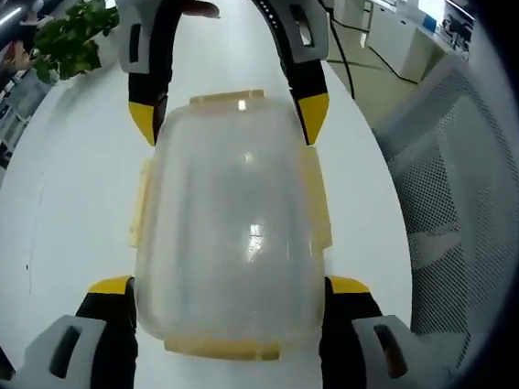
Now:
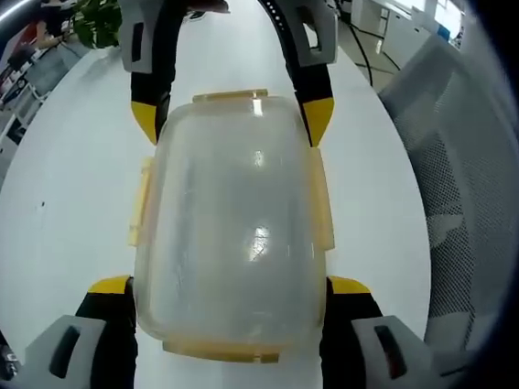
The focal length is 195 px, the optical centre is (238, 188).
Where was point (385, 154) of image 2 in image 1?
[374, 228]
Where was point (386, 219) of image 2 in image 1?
hidden
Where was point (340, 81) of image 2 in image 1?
hidden
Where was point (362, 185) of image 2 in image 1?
hidden
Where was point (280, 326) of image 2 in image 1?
moved
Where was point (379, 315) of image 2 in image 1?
on the gripper
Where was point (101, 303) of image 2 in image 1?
on the gripper
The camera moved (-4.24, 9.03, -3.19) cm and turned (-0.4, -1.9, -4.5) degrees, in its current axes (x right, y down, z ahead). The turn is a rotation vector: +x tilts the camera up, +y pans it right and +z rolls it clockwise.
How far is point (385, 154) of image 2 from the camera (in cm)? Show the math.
Same point in image 1: (374, 228)
Lens distortion: too large to triangulate
Depth: about 18.1 cm
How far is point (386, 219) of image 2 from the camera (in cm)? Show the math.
Same point in image 1: hidden, so can't triangulate
Depth: about 15.3 cm
